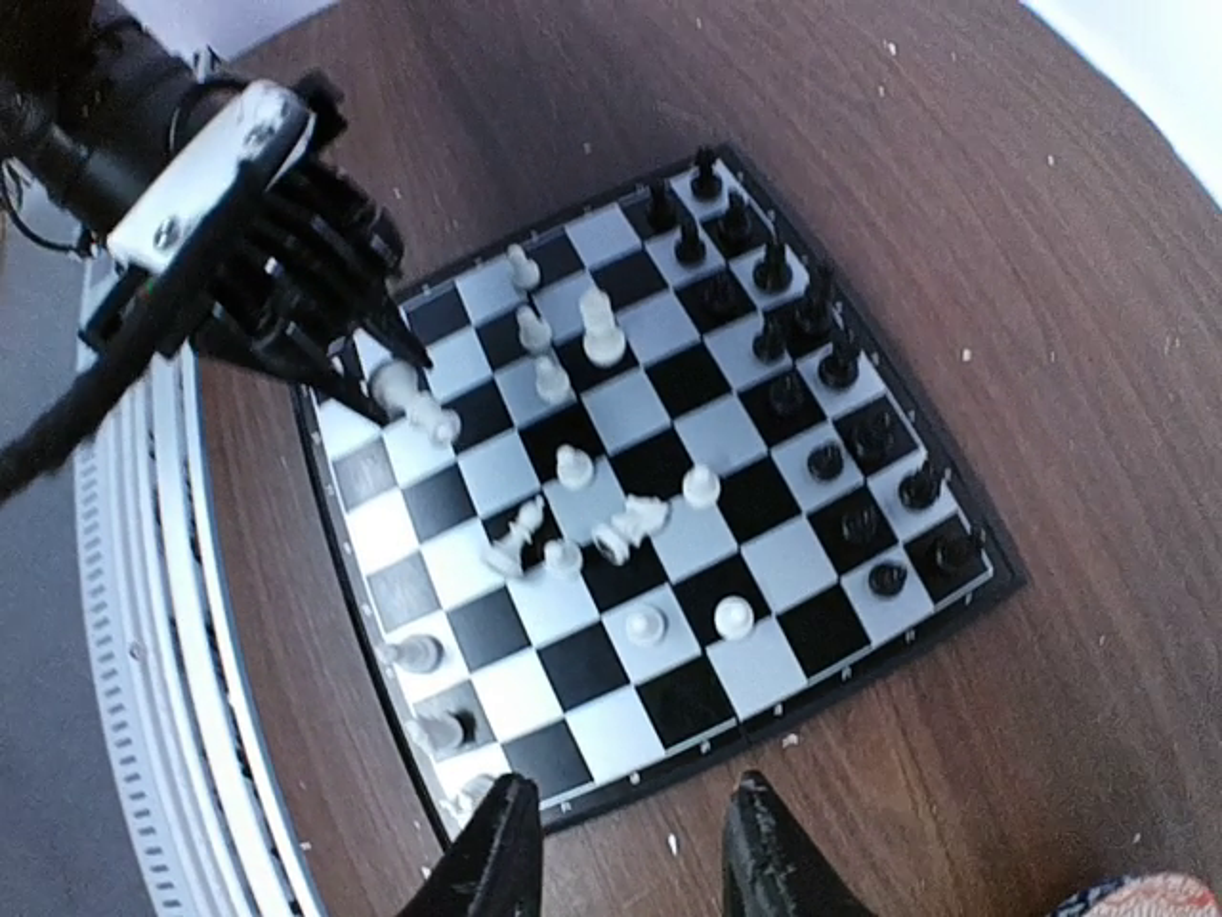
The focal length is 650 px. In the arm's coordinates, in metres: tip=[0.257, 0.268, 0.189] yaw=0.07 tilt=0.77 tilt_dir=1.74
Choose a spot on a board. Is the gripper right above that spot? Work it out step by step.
Board: at (604, 717)
Going straight down, the gripper lands at: (670, 728)
Gap right in the picture ≈ -0.027 m
Gap up in the picture ≈ 0.005 m
Picture right, in the arm's axes = (cos(yaw), sin(yaw)) = (cos(0.07), sin(0.07)) = (0.998, 0.070)
Picture up, in the arm's axes = (-sin(yaw), cos(yaw)) = (-0.070, 0.998)
Move = gap right × picture right + gap up × picture up = -0.027 × (0.998, 0.070) + 0.005 × (-0.070, 0.998) = (-0.027, 0.003) m
Goal = tip + move = (0.257, 0.268) + (-0.027, 0.003) = (0.230, 0.271) m
Length of the move = √((-0.027)² + 0.003²) = 0.027 m
Lined up (within 0.02 m)? 0.027 ≥ 0.02, so no
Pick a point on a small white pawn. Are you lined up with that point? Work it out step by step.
Small white pawn: at (524, 272)
Going straight down, the gripper lands at: (670, 728)
Gap right in the picture ≈ -0.064 m
Gap up in the picture ≈ 0.214 m
Picture right, in the arm's axes = (cos(yaw), sin(yaw)) = (cos(0.07), sin(0.07)) = (0.998, 0.070)
Picture up, in the arm's axes = (-sin(yaw), cos(yaw)) = (-0.070, 0.998)
Move = gap right × picture right + gap up × picture up = -0.064 × (0.998, 0.070) + 0.214 × (-0.070, 0.998) = (-0.079, 0.209) m
Goal = tip + move = (0.257, 0.268) + (-0.079, 0.209) = (0.178, 0.477) m
Length of the move = √((-0.079)² + 0.209²) = 0.223 m
Lined up (within 0.02 m)? 0.223 ≥ 0.02, so no
